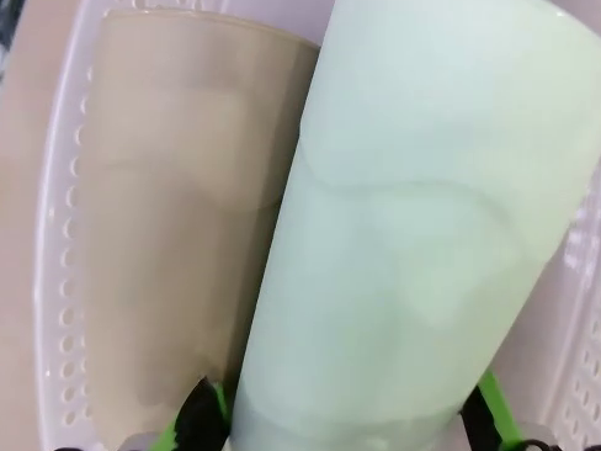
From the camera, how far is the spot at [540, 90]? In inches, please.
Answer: Roughly 2.7 inches
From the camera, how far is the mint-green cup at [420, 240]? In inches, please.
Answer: Roughly 3.2 inches
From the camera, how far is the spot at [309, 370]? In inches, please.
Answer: Roughly 3.9 inches
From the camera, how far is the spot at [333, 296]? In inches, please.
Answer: Roughly 3.6 inches
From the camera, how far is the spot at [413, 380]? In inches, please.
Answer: Roughly 3.7 inches
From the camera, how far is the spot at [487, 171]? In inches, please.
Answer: Roughly 3.0 inches
